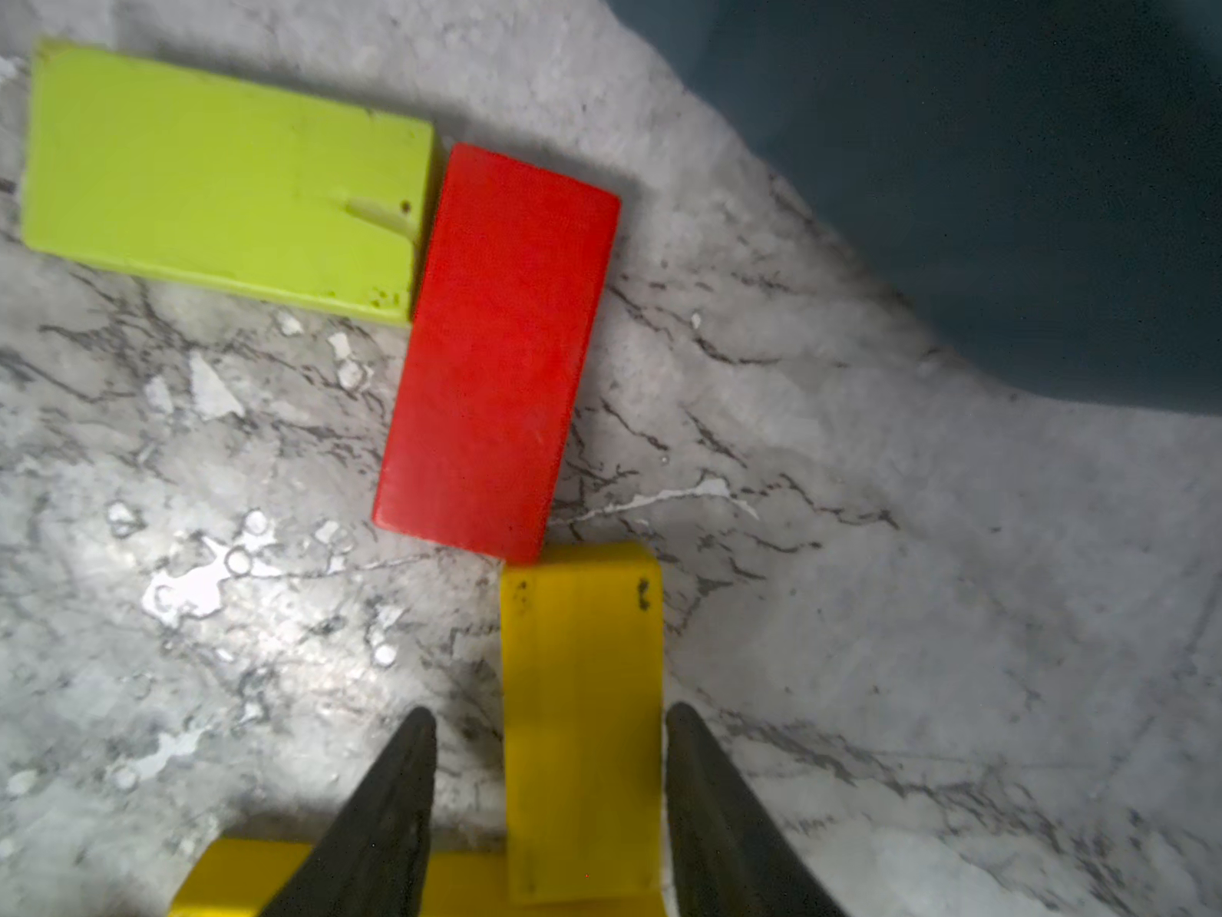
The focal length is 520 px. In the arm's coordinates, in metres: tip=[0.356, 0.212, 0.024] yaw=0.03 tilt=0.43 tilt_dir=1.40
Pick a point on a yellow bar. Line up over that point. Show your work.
Yellow bar: at (580, 638)
Going straight down, the gripper lands at: (555, 741)
Offset right in the image ≈ 0.004 m
Offset up in the image ≈ 0.019 m
Image right, in the arm's axes = (cos(yaw), sin(yaw)) = (cos(0.03), sin(0.03)) = (1.000, 0.030)
Image up, in the arm's axes = (-sin(yaw), cos(yaw)) = (-0.030, 1.000)
Move = offset right × image right + offset up × image up = 0.004 × (1.000, 0.030) + 0.019 × (-0.030, 1.000) = (0.003, 0.019) m
New position = tip + move = (0.356, 0.212) + (0.003, 0.019) = (0.359, 0.231) m
Length of the move = √(0.003² + 0.019²) = 0.019 m
Lined up before moving (within 0.02 m)? 0.019 < 0.02, so yes
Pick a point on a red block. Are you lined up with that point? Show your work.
Red block: at (497, 352)
Going straight down, the gripper lands at: (555, 741)
Offset right in the image ≈ -0.011 m
Offset up in the image ≈ 0.066 m
Image right, in the arm's axes = (cos(yaw), sin(yaw)) = (cos(0.03), sin(0.03)) = (1.000, 0.030)
Image up, in the arm's axes = (-sin(yaw), cos(yaw)) = (-0.030, 1.000)
Move = offset right × image right + offset up × image up = -0.011 × (1.000, 0.030) + 0.066 × (-0.030, 1.000) = (-0.013, 0.066) m
New position = tip + move = (0.356, 0.212) + (-0.013, 0.066) = (0.343, 0.278) m
Length of the move = √((-0.013)² + 0.066²) = 0.067 m
Lined up (within 0.02 m)? 0.067 ≥ 0.02, so no
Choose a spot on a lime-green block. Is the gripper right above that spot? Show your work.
Lime-green block: at (225, 183)
Going straight down, the gripper lands at: (555, 741)
Offset right in the image ≈ -0.054 m
Offset up in the image ≈ 0.091 m
Image right, in the arm's axes = (cos(yaw), sin(yaw)) = (cos(0.03), sin(0.03)) = (1.000, 0.030)
Image up, in the arm's axes = (-sin(yaw), cos(yaw)) = (-0.030, 1.000)
Move = offset right × image right + offset up × image up = -0.054 × (1.000, 0.030) + 0.091 × (-0.030, 1.000) = (-0.057, 0.089) m
New position = tip + move = (0.356, 0.212) + (-0.057, 0.089) = (0.299, 0.301) m
Length of the move = √((-0.057)² + 0.089²) = 0.106 m
Lined up (within 0.02 m)? 0.106 ≥ 0.02, so no
